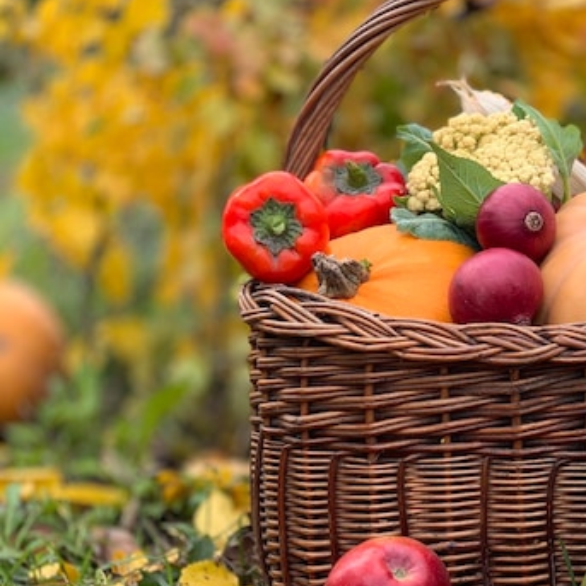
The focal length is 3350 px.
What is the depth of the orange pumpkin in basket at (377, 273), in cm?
213.0
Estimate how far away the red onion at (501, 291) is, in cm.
206.5
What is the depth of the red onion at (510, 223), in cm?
209.6
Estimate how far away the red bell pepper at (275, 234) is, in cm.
213.4
